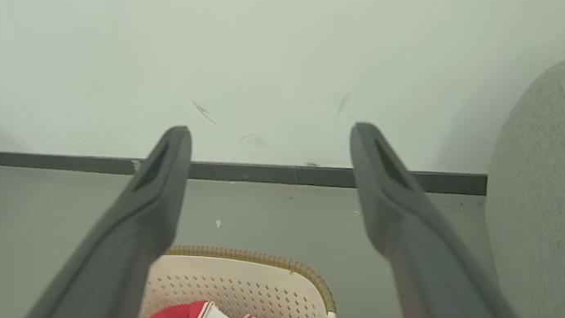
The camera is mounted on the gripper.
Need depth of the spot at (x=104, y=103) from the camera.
75.7 cm.
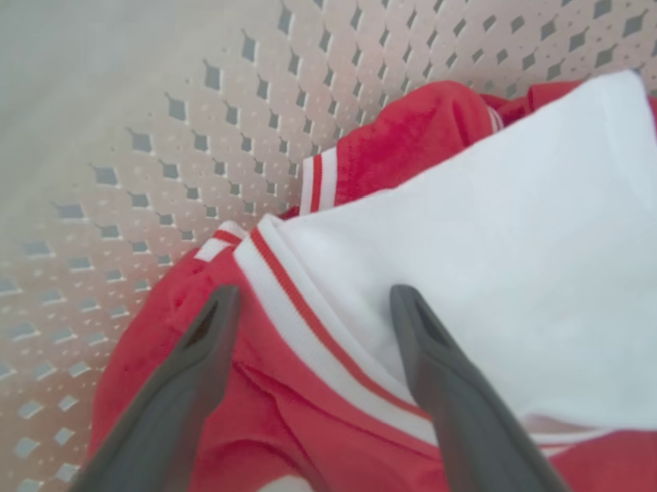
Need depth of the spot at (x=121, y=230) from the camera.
11.9 cm.
